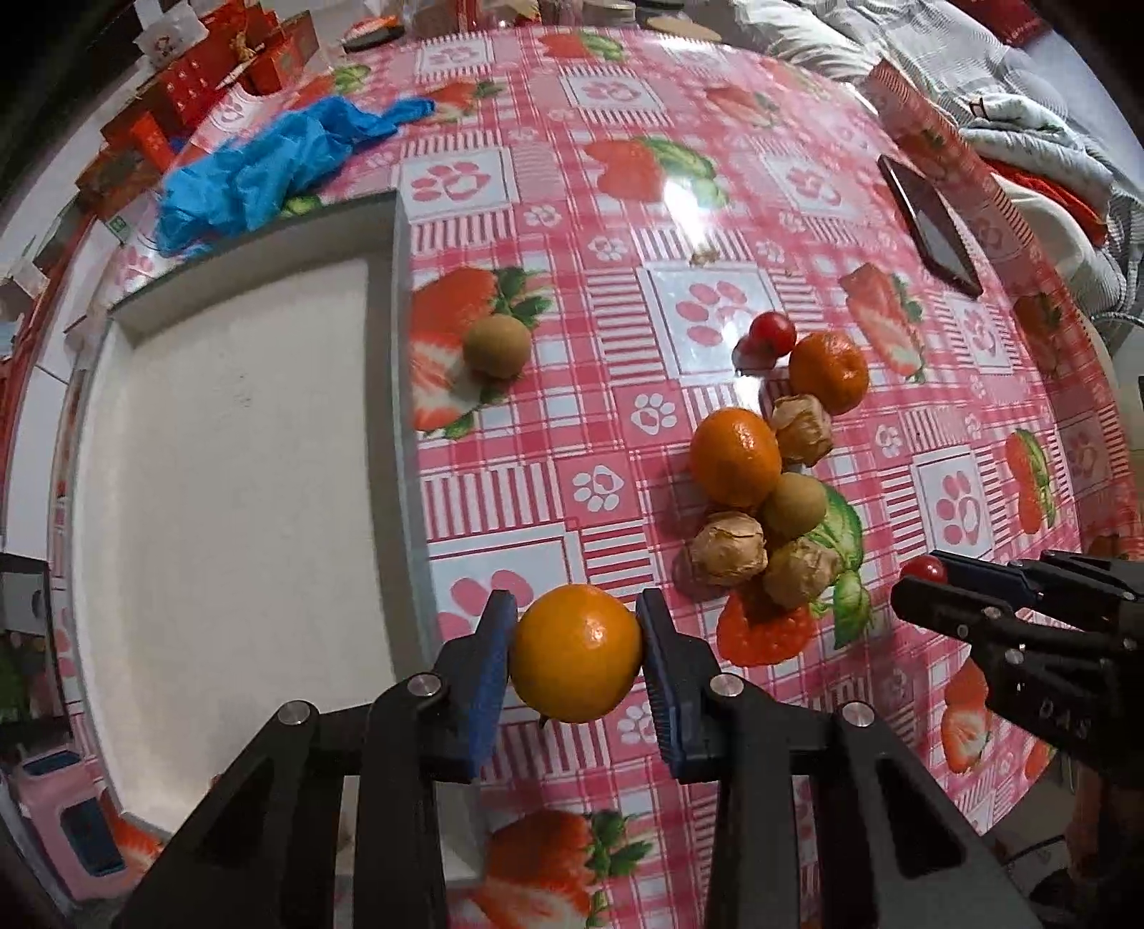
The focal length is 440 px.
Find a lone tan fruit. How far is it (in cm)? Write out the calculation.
Position in the image: (495, 345)
Edges: (462, 347), (532, 347)
Apparent size = 532 − 462 = 70 px
Physical size ≈ 2.8 cm
Distance from the camera = focal length × physical size / apparent size = 440 × 2.8 / 70 = 17.6 cm
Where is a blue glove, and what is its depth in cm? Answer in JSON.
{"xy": [272, 172], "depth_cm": 16.9}
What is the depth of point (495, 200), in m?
0.208
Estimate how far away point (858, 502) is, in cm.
18.2
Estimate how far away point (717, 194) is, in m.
0.222
